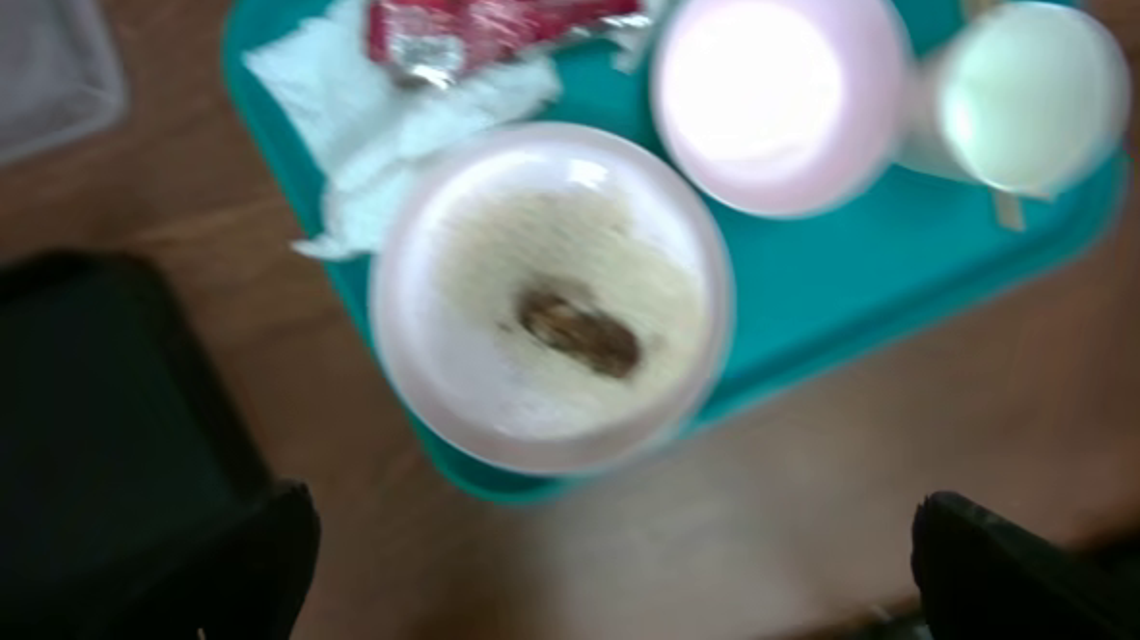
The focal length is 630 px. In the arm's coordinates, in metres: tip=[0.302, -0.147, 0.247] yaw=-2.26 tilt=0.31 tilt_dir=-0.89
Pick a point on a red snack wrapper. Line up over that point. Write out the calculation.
Red snack wrapper: at (469, 4)
Going straight down, the gripper lands at: (589, 288)
Gap right in the picture ≈ -0.056 m
Gap up in the picture ≈ 0.138 m
Picture right, in the arm's axes = (cos(yaw), sin(yaw)) = (cos(-2.26), sin(-2.26)) = (-0.636, -0.772)
Picture up, in the arm's axes = (-sin(yaw), cos(yaw)) = (0.772, -0.636)
Move = gap right × picture right + gap up × picture up = -0.056 × (-0.636, -0.772) + 0.138 × (0.772, -0.636) = (0.142, -0.045) m
Goal = tip + move = (0.302, -0.147) + (0.142, -0.045) = (0.444, -0.192) m
Distance to move = √(0.142² + (-0.045)²) = 0.149 m
Lined up before the move (within 0.02 m)? 0.149 ≥ 0.02, so no
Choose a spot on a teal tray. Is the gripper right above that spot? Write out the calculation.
Teal tray: at (834, 295)
Going straight down, the gripper lands at: (589, 288)
Gap right in the picture ≈ 0.139 m
Gap up in the picture ≈ -0.006 m
Picture right, in the arm's axes = (cos(yaw), sin(yaw)) = (cos(-2.26), sin(-2.26)) = (-0.636, -0.772)
Picture up, in the arm's axes = (-sin(yaw), cos(yaw)) = (0.772, -0.636)
Move = gap right × picture right + gap up × picture up = 0.139 × (-0.636, -0.772) + (-0.006) × (0.772, -0.636) = (-0.093, -0.103) m
Goal = tip + move = (0.302, -0.147) + (-0.093, -0.103) = (0.209, -0.250) m
Distance to move = √((-0.093)² + (-0.103)²) = 0.139 m
Lined up (within 0.02 m)? 0.139 ≥ 0.02, so no
